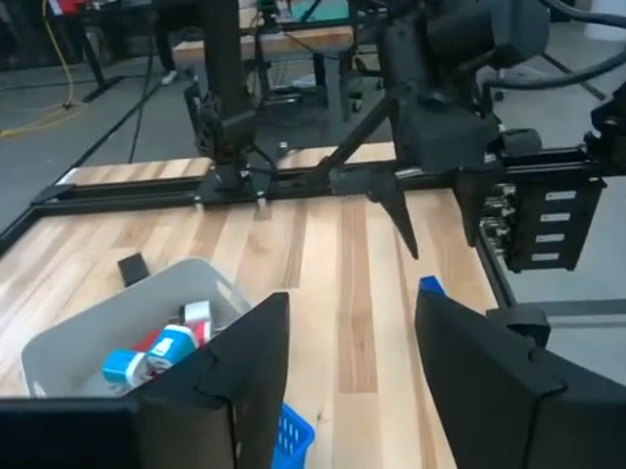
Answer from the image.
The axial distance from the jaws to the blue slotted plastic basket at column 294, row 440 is 7.0 in.
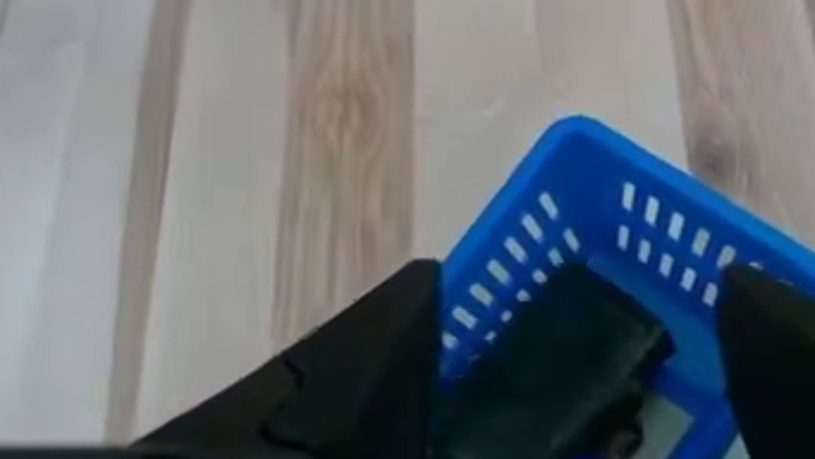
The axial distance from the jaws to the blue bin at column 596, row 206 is 3.5 in.
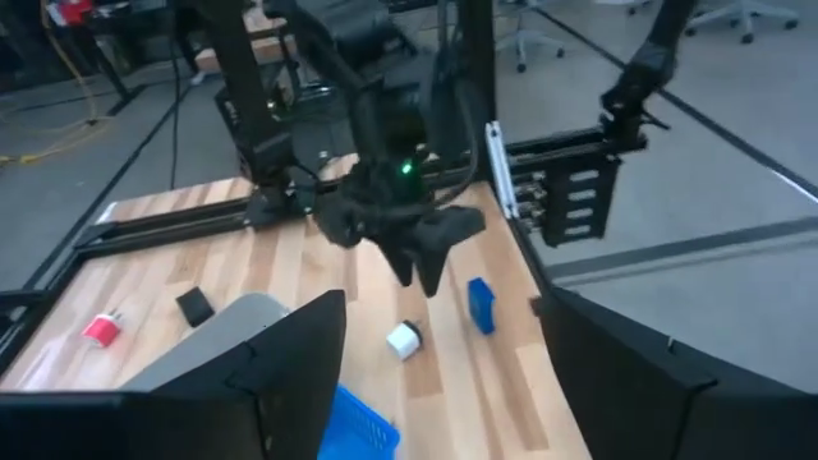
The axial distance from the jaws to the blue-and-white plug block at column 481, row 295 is 12.1 in.
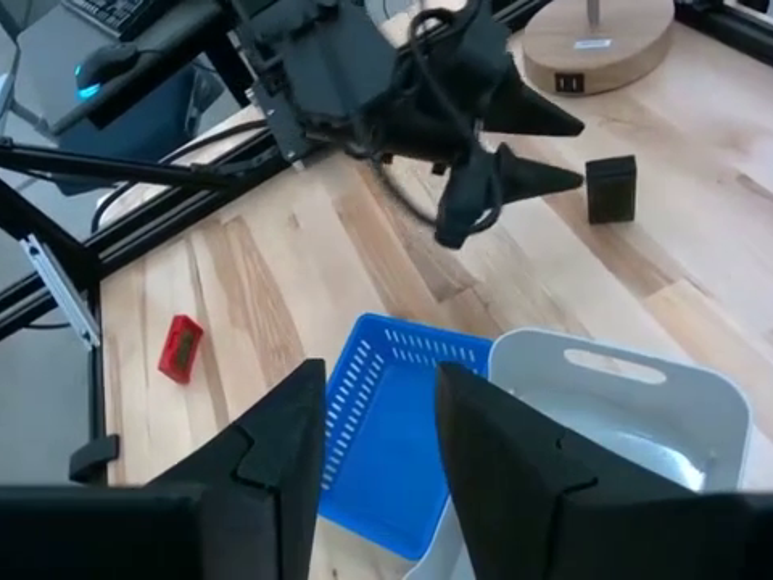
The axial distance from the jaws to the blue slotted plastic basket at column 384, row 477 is 9.1 in.
